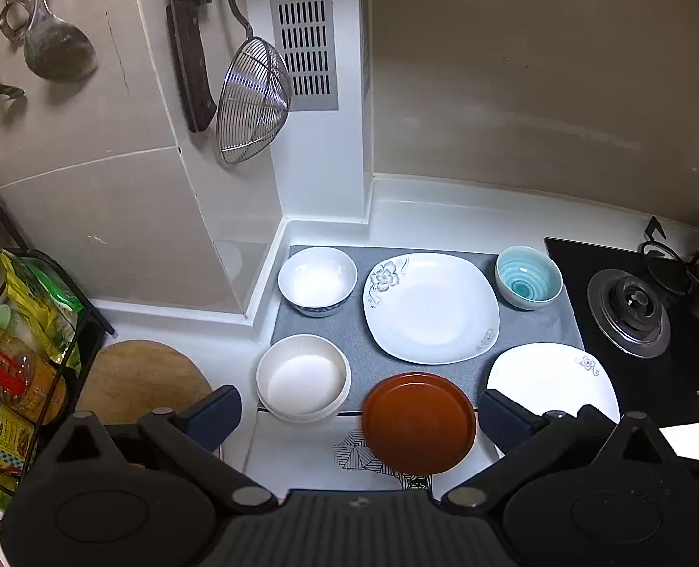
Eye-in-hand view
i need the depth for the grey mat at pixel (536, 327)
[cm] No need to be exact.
53 centimeters
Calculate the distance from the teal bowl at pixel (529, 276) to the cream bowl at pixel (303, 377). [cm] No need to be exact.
41 centimeters
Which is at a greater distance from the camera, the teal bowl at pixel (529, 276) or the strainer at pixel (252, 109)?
the teal bowl
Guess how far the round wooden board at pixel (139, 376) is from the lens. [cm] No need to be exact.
49 centimeters
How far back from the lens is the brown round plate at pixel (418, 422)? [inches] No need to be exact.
18 inches
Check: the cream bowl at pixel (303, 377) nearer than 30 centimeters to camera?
no
